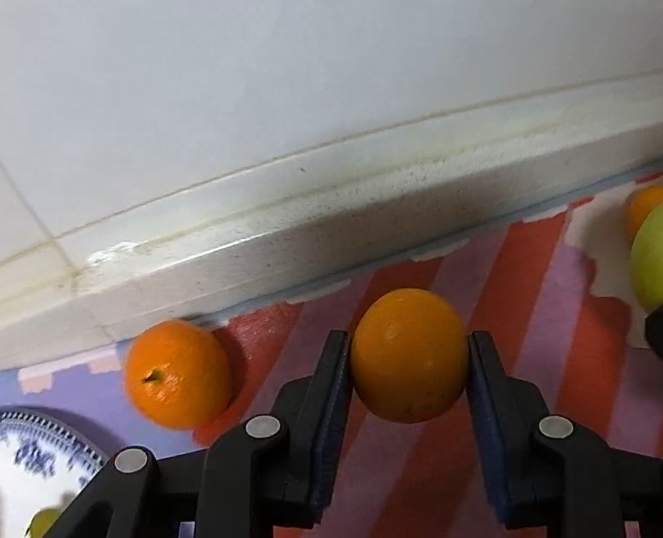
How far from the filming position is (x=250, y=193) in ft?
0.535

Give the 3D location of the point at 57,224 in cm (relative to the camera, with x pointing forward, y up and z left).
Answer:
(15.1, 1.4, 10.8)

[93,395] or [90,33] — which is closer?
[90,33]

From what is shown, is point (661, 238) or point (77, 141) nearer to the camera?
point (661, 238)

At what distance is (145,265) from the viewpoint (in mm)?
163

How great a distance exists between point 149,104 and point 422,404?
11.9 centimetres

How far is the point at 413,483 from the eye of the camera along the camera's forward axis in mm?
139

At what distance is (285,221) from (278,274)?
24 millimetres

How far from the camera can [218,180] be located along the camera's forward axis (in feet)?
0.517

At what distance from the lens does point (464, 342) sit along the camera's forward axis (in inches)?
4.56

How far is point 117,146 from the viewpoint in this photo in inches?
5.33

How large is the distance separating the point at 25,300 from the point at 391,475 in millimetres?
163

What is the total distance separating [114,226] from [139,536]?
0.411 ft

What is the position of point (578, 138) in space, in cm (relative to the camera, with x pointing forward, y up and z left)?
(16.5, 5.6, -10.5)

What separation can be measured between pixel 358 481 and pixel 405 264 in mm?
88

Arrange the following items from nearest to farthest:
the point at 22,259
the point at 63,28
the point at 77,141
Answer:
the point at 63,28, the point at 77,141, the point at 22,259

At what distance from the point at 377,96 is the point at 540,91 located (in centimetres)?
7.2

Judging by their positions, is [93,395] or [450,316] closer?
[450,316]

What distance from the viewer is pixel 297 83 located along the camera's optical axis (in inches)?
5.35

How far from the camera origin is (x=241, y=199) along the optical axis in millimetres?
163

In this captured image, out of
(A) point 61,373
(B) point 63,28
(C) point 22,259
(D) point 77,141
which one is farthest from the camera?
(A) point 61,373

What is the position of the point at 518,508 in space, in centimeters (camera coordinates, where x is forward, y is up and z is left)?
(6.7, -4.4, -3.1)

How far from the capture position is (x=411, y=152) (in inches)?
6.52
